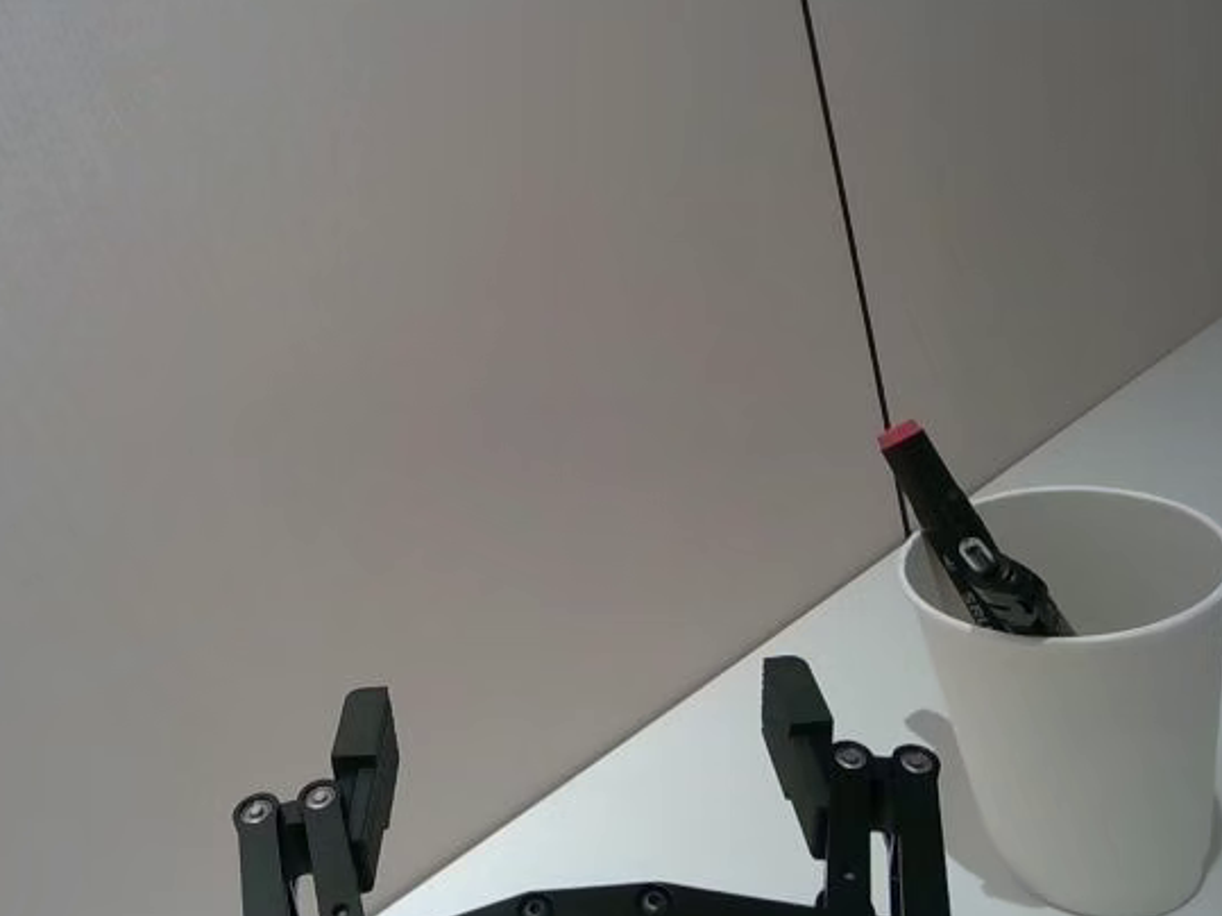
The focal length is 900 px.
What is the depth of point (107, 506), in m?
0.30
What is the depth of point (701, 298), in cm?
42.4
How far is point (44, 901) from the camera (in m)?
0.30
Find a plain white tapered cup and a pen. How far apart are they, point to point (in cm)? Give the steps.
Plain white tapered cup: at (1091, 731), depth ≈ 24.9 cm
Pen: at (1005, 599), depth ≈ 24.8 cm
Difference across the image ≈ 4.5 cm
Depth difference = 24.9 - 24.8 = 0.1 cm
Distance = √(difference across the image² + depth difference²) = √(4.5² + 0.1²) = 4.5 cm
